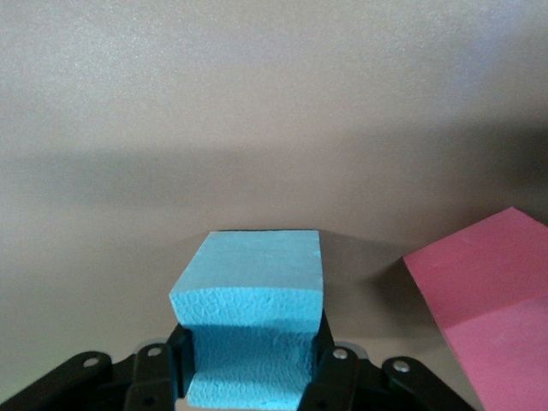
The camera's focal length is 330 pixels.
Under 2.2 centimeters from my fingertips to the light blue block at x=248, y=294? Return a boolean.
False
